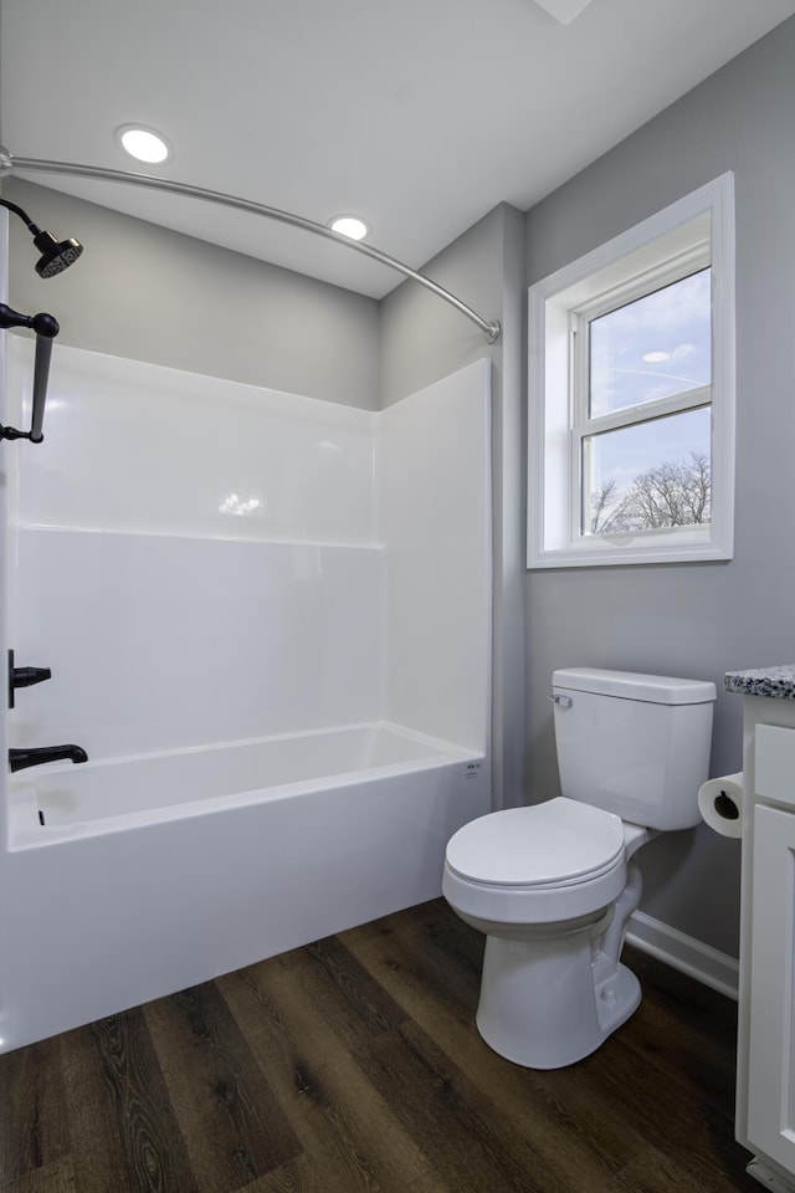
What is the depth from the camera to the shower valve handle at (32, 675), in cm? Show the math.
Edges: (11, 649), (11, 708)
Physical size across the view ≈ 16.3 cm
Size in the image = 708 - 649 = 59 px
Focal length ≈ 590 px
Depth = focal length · physical size / size in the image = 590 · 16.3 / 59 = 163.0 cm
